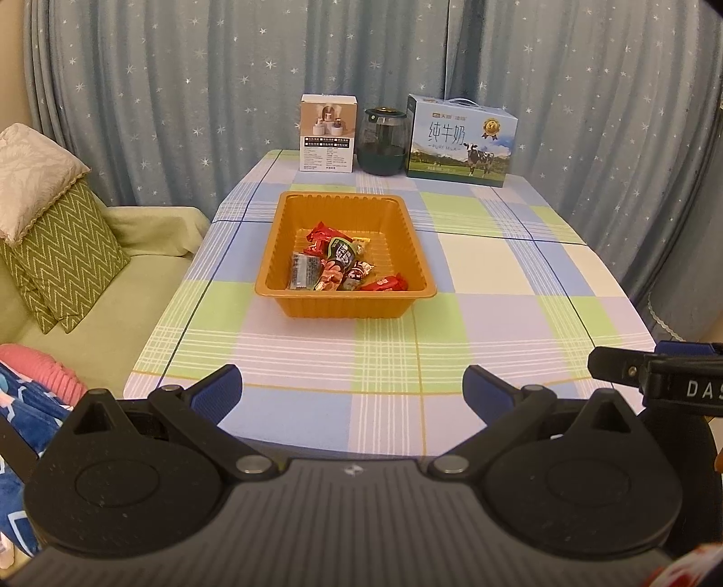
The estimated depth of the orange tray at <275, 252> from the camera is 45 centimeters.
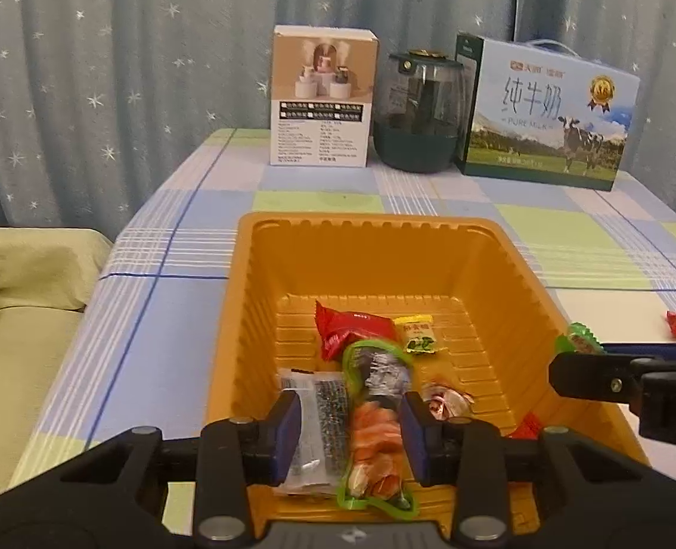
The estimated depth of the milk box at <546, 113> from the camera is 57 centimeters.
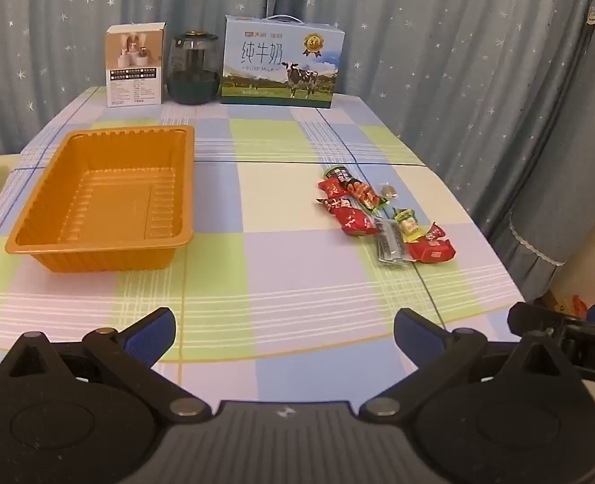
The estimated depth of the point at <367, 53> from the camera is 90 centimeters.
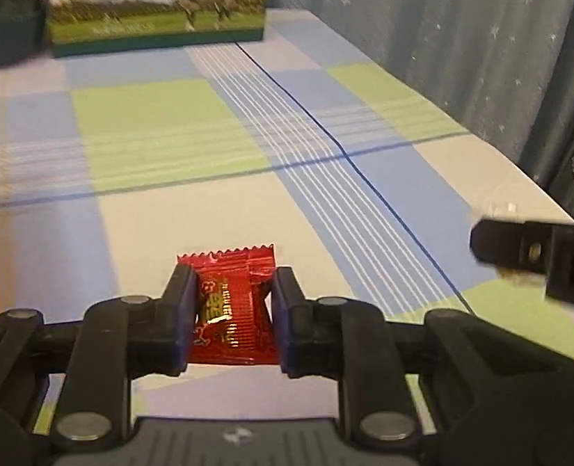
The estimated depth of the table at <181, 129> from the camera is 47 centimeters.
